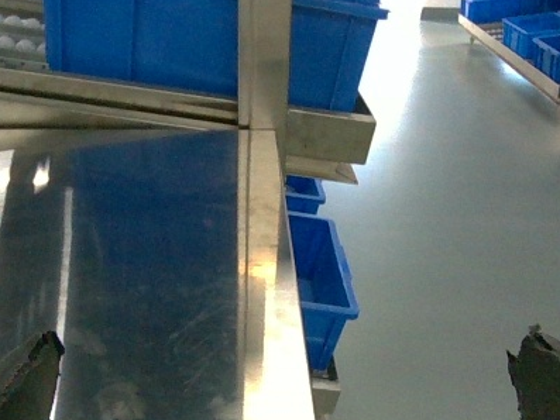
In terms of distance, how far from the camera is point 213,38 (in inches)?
30.43

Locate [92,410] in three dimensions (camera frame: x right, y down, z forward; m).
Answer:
(-0.116, 0.125, 0.337)

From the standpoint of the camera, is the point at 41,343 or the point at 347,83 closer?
the point at 41,343

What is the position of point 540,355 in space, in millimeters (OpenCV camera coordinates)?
(42, 24, 95)

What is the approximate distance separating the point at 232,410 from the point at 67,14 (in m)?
0.627

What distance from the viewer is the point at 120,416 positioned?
0.335 meters

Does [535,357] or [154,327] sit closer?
[535,357]

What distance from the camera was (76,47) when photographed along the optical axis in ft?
2.555

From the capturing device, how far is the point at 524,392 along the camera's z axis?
0.324 feet

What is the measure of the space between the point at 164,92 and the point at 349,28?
265 mm

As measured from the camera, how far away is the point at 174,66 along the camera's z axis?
2.603ft

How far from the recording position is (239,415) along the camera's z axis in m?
0.342

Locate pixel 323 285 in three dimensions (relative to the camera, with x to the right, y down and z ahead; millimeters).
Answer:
(95, 171, 1280)

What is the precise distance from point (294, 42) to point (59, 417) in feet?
1.943

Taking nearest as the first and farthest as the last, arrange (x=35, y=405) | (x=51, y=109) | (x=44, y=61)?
(x=35, y=405)
(x=51, y=109)
(x=44, y=61)

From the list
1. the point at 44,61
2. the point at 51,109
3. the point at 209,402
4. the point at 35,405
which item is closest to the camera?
the point at 35,405

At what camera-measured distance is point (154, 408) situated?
34.2 cm

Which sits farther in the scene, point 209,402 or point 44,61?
point 44,61

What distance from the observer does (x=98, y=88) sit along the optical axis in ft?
2.496

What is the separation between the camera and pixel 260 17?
67.4 cm

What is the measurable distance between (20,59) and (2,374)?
91.6 cm

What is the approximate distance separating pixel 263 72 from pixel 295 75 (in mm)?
107

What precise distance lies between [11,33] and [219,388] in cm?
90.9
